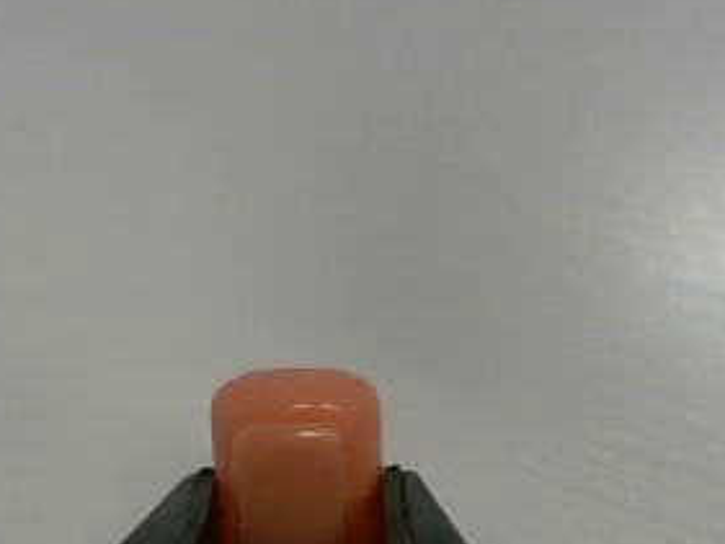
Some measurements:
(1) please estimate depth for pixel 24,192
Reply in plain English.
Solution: Pixel 24,192 has a depth from the camera of 323 millimetres.
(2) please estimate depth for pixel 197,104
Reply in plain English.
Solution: Pixel 197,104 has a depth from the camera of 314 millimetres.
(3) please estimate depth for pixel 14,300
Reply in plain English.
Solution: Pixel 14,300 has a depth from the camera of 317 millimetres.
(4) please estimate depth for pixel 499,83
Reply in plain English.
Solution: Pixel 499,83 has a depth from the camera of 294 millimetres.
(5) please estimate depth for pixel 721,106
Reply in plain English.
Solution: Pixel 721,106 has a depth from the camera of 278 millimetres.
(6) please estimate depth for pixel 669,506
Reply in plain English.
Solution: Pixel 669,506 has a depth from the camera of 263 millimetres.
